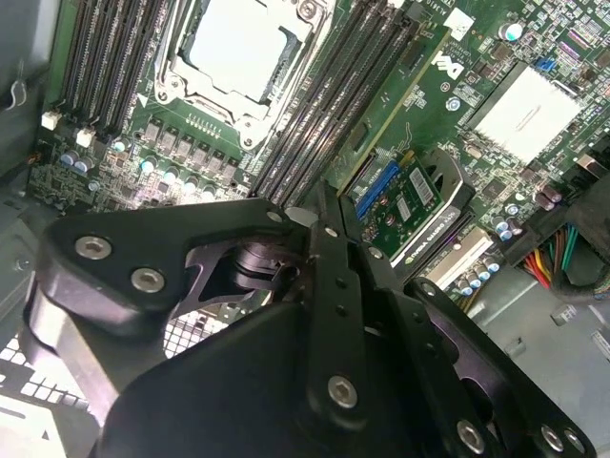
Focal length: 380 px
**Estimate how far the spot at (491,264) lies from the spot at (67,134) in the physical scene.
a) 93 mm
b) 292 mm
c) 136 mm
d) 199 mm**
b

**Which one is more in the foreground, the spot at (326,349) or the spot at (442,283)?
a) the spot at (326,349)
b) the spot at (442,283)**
a

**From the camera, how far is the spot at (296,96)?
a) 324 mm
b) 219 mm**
b

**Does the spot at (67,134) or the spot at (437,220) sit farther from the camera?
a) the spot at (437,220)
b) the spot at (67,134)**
b

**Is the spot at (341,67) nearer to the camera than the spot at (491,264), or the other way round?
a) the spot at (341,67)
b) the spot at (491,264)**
a

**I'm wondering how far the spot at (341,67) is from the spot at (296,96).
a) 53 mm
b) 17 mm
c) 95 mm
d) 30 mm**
d

